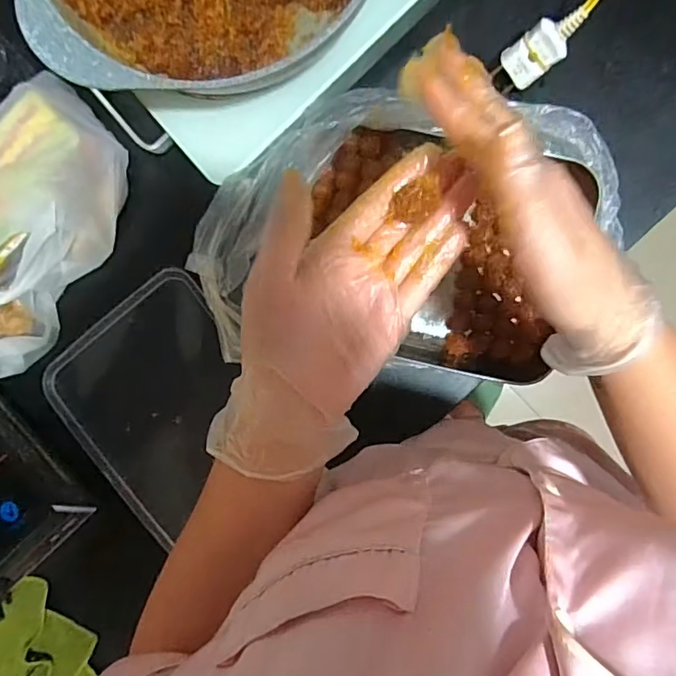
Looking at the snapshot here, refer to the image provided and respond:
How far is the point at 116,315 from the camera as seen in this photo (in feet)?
1.778

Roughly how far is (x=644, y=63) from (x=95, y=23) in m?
0.464

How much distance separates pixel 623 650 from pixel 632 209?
39.7cm

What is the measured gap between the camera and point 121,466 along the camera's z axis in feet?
1.968

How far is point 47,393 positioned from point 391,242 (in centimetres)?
42.9

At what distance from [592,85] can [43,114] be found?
488 millimetres

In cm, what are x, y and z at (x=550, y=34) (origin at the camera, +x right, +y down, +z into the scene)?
(17.5, -24.7, 44.8)

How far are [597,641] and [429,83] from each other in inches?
9.77

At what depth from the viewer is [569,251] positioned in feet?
0.774

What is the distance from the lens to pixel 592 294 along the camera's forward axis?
0.247 meters

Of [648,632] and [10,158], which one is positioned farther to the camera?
[10,158]

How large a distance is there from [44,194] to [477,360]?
419mm

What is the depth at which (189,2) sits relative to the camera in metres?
0.428

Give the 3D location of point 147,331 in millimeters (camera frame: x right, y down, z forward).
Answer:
(-221, -5, 621)

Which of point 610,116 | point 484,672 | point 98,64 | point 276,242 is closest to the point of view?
point 484,672

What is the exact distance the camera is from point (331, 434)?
28.7cm

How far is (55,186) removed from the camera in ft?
1.597

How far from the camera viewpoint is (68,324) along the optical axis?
22.08 inches

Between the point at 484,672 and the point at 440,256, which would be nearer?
the point at 484,672

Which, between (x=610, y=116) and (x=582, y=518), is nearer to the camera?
(x=582, y=518)

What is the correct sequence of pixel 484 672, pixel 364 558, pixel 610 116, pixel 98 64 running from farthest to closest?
pixel 610 116
pixel 98 64
pixel 364 558
pixel 484 672

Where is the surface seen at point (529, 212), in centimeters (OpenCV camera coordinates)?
(8.2, -5.3, 22.9)

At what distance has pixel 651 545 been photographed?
0.202 meters
